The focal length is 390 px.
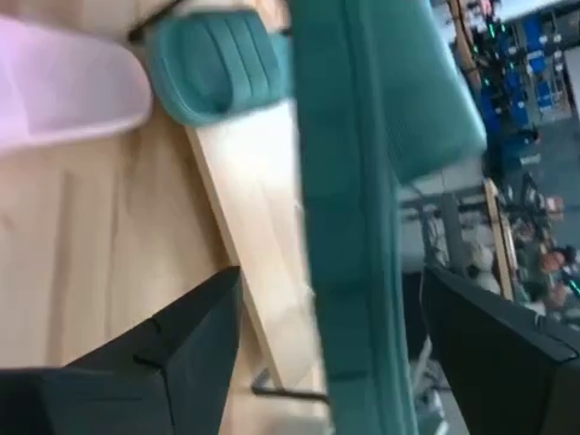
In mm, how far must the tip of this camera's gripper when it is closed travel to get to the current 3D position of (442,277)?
28

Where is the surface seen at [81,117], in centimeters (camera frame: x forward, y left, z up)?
(31.1, 16.2, 7.8)

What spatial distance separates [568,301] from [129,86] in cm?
401.7

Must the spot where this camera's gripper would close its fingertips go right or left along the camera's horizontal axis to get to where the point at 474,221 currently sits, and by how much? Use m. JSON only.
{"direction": "right", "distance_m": 1.461}

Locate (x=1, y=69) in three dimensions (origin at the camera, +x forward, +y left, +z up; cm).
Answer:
(23.5, 16.9, 8.7)

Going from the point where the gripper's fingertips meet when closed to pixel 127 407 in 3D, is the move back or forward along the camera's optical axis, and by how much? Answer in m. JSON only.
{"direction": "back", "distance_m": 0.058}

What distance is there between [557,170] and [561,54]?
1.241 meters

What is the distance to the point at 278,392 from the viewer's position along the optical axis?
1.398 ft

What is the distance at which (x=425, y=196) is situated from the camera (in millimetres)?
3259

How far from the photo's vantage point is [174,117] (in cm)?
34.0

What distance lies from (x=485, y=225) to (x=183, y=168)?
3.080 m

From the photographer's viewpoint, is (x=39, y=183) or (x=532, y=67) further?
(x=532, y=67)

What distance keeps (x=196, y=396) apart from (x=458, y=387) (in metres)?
0.056

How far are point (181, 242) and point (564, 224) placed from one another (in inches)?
170.52

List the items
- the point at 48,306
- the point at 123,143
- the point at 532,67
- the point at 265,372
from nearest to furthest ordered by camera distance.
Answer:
the point at 48,306 → the point at 123,143 → the point at 265,372 → the point at 532,67

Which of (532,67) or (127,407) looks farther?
(532,67)

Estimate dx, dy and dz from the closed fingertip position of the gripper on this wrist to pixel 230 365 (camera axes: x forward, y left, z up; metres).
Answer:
(-0.017, 0.029, -0.016)

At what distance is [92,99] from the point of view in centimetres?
32.0

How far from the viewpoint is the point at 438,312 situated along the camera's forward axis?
9.3 centimetres

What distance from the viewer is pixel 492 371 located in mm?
72

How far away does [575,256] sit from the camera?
11.901 feet

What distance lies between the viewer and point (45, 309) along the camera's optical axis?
0.289m

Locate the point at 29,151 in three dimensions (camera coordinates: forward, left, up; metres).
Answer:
(0.299, 0.195, 0.049)

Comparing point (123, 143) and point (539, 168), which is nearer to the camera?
point (123, 143)

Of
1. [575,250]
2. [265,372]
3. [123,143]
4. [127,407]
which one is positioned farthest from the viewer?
[575,250]

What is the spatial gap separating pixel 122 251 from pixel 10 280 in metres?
0.087

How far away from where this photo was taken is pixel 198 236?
1.380 ft
